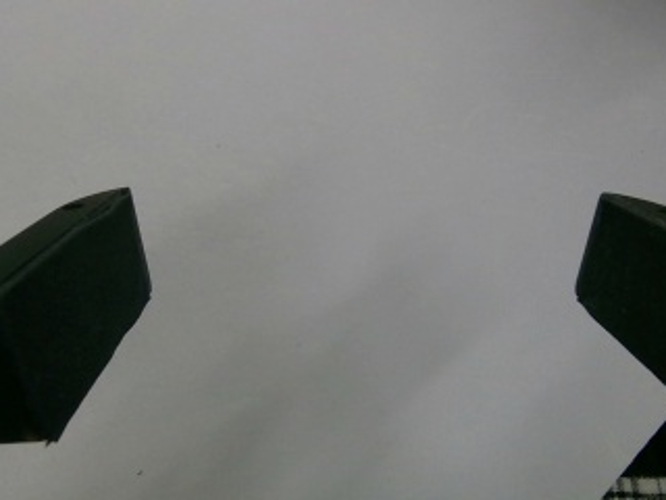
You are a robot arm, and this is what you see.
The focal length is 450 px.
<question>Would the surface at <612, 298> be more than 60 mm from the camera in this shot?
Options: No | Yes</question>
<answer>Yes</answer>
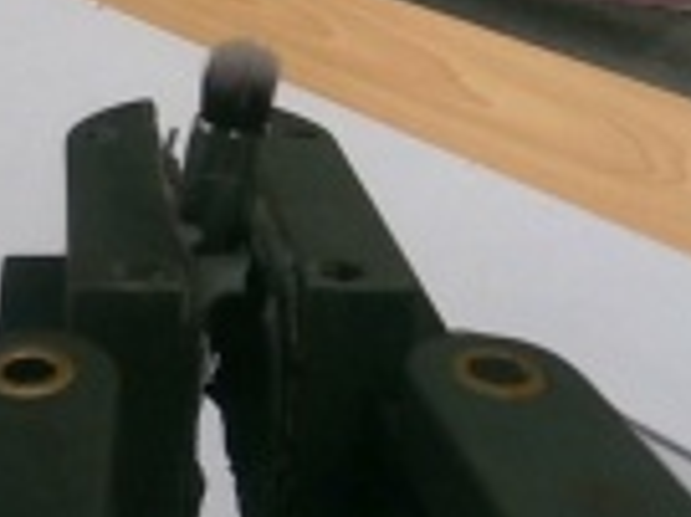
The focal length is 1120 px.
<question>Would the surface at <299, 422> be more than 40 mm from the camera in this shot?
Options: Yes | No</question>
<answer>Yes</answer>
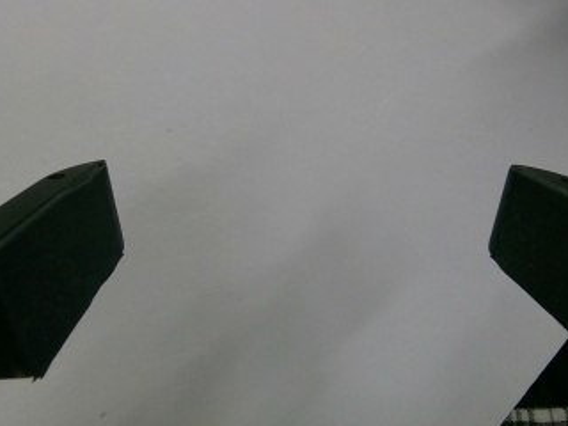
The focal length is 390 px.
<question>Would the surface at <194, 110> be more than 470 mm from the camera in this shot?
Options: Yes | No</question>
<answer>No</answer>
